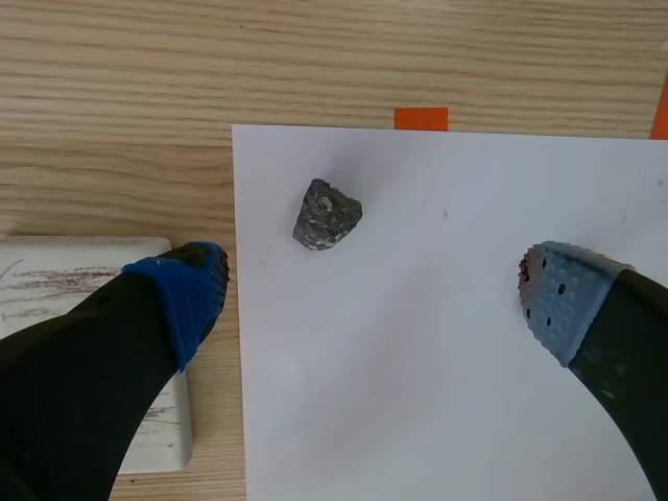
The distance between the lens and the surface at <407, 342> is 0.179 m.
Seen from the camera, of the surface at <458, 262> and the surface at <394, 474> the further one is the surface at <394, 474>.
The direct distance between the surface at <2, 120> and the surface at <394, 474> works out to 0.219 m.
